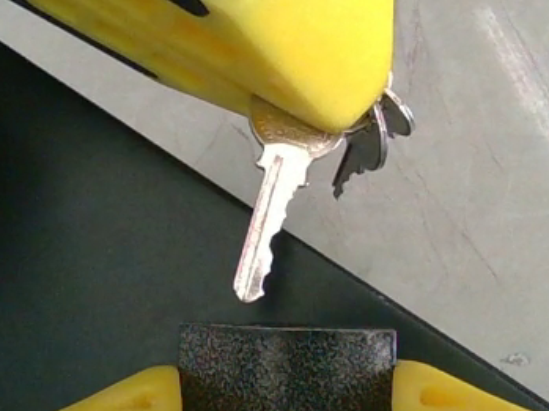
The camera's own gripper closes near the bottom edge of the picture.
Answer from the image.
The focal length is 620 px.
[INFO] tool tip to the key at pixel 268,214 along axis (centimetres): 1.5
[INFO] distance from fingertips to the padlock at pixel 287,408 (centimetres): 0.9
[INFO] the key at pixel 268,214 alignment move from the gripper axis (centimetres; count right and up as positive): [-0.3, 2.4]
